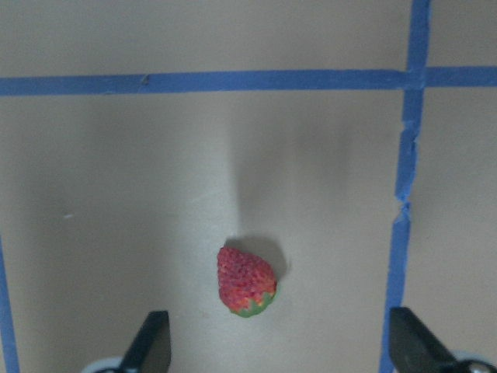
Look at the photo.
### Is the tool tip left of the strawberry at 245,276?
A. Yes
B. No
B. No

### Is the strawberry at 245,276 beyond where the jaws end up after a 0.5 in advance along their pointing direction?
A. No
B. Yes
B. Yes

